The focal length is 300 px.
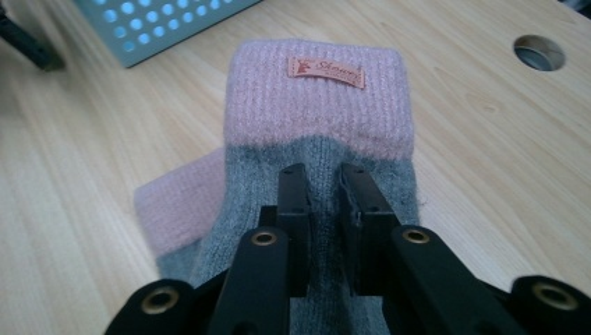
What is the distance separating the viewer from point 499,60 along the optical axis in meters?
0.297

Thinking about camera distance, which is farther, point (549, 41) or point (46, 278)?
point (549, 41)

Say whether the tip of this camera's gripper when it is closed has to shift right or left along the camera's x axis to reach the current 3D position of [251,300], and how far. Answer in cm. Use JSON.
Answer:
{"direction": "left", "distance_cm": 1.6}

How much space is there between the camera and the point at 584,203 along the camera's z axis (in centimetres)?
23.4

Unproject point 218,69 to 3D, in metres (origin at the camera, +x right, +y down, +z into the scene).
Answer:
(-0.073, -0.093, 0.286)

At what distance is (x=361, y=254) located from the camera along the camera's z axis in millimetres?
75

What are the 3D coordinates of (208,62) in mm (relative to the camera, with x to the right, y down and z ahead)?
(-83, -101, 290)

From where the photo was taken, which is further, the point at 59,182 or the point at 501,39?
the point at 501,39

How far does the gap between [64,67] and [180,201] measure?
188 millimetres

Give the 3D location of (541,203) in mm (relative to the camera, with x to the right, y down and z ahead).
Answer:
(191, 28, 233)

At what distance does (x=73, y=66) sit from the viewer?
0.286 metres

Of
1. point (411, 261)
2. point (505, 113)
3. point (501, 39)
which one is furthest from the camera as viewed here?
point (501, 39)

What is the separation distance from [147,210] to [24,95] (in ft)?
0.559

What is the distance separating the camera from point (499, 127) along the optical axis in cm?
26.3

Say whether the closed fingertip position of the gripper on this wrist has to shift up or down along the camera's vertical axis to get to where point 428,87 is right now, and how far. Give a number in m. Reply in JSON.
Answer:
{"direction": "up", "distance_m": 0.081}

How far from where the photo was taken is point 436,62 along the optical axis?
294 mm

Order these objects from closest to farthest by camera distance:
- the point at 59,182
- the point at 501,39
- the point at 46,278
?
the point at 46,278, the point at 59,182, the point at 501,39

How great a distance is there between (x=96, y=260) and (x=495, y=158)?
0.315 metres

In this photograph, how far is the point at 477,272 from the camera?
0.210 m

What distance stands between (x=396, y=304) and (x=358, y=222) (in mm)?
20

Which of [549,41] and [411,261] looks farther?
[549,41]

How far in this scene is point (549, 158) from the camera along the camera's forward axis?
25.1 centimetres

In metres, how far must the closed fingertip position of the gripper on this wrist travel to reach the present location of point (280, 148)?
0.022

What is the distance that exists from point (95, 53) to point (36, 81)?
0.184ft

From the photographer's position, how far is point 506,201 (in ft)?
0.766

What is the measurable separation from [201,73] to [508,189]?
11.06 inches

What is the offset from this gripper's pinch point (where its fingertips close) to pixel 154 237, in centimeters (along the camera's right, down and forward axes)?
(-11.0, 4.4, 10.5)
